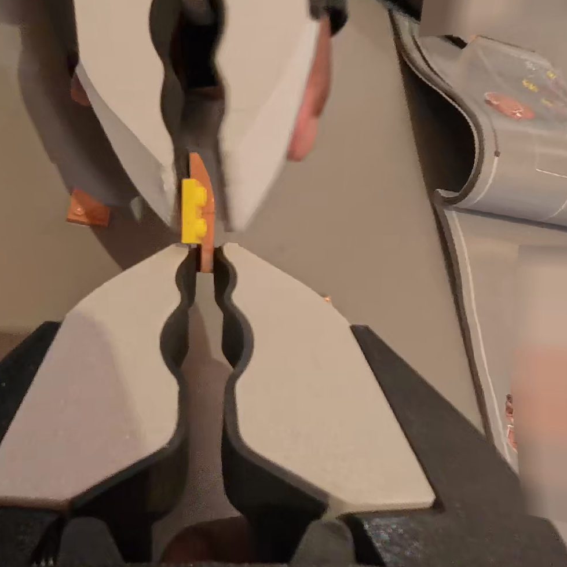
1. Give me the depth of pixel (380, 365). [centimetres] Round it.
The depth is 9 cm.
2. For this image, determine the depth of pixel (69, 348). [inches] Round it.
3 in from the camera.
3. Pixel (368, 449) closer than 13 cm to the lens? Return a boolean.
true
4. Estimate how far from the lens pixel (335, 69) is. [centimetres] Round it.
Roughly 28 cm from the viewpoint.
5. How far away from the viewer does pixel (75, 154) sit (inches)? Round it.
Looks like 7 in.
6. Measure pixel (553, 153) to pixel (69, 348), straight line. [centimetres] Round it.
Straight line: 26 cm.
